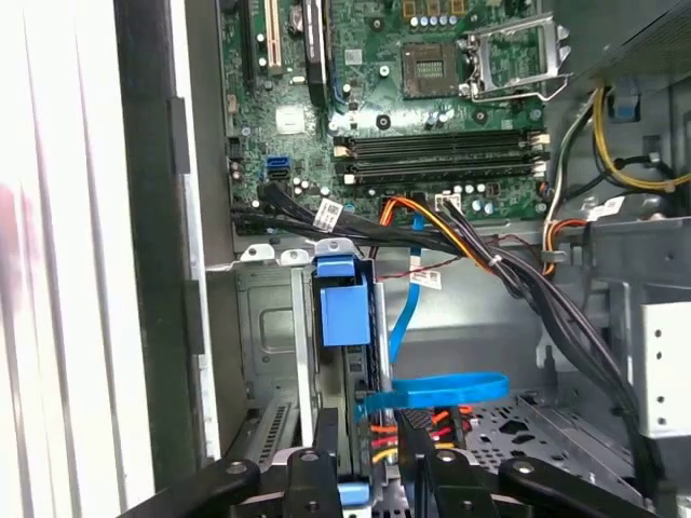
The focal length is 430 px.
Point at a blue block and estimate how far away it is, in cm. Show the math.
Position in the image: (343, 304)
Opposite edges: (343, 287), (347, 345)
Apparent size = sqrt((347 - 343)^2 + (345 - 287)^2) = 58 px
True size: about 2.6 cm
Distance = focal length * true size / apparent size = 430 * 2.6 / 58 = 19.3 cm
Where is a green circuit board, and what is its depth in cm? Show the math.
Position in the image: (272, 118)
Opposite edges: (226, 110), (542, 110)
Apparent size = 542 - 226 = 316 px
True size: about 24.3 cm
Distance = focal length * true size / apparent size = 430 * 24.3 / 316 = 33.1 cm
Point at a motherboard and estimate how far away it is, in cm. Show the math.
Position in the image: (353, 108)
Opposite edges: (226, 110), (542, 110)
Apparent size = 542 - 226 = 316 px
True size: about 24.3 cm
Distance = focal length * true size / apparent size = 430 * 24.3 / 316 = 33.1 cm
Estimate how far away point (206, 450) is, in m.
0.183
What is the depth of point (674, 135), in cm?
34.0
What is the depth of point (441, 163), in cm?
32.0
